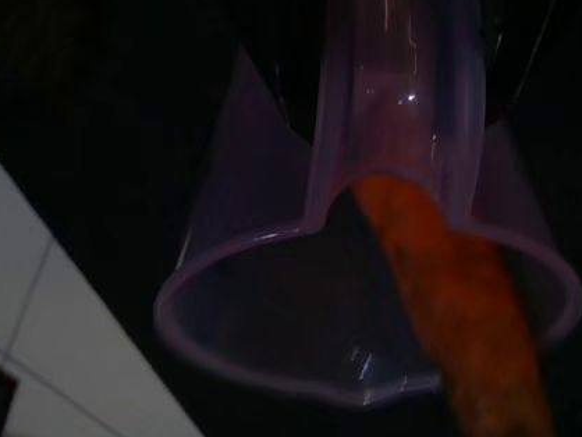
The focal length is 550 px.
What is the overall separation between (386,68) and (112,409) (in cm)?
95.8

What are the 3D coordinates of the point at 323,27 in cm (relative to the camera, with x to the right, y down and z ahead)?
(0.4, -2.6, 7.4)

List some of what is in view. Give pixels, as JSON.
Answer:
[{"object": "clear purple cup", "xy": [371, 305]}]

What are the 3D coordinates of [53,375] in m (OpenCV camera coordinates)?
(-0.391, 0.259, 0.957)

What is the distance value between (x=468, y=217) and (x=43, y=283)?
0.960m

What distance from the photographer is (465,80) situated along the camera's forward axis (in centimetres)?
7.6

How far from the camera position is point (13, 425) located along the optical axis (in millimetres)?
1000

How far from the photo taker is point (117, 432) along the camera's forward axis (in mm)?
930

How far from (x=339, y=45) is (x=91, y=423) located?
99.8 cm

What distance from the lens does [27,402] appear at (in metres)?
0.983

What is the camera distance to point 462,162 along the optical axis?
7.9cm

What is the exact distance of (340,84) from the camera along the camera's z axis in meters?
0.078

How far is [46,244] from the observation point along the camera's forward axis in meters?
0.923

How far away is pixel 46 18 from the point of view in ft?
2.458
